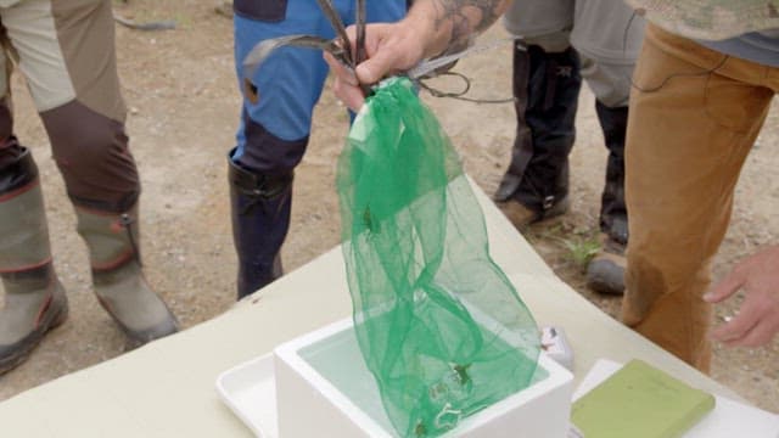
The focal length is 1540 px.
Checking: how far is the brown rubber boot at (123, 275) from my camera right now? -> 3.57m
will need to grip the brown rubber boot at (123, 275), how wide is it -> 0.12m
